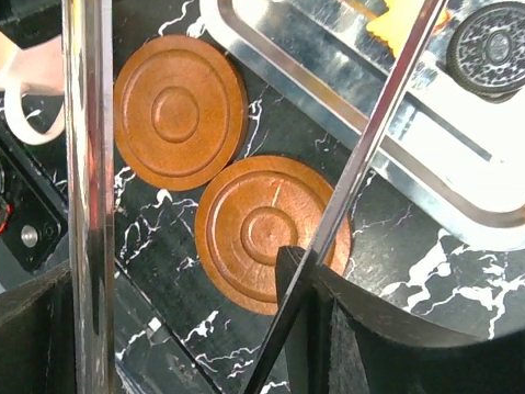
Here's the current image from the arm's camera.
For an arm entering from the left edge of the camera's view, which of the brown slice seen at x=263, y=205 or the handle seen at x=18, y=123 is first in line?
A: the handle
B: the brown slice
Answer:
A
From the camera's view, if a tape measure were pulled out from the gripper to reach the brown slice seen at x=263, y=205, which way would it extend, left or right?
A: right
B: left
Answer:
A
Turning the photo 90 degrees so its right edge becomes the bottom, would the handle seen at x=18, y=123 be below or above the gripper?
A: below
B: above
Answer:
B
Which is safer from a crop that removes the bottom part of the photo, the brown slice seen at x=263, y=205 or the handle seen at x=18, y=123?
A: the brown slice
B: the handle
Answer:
B
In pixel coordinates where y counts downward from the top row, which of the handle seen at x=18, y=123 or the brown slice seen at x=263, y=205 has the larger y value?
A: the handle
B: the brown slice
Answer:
B
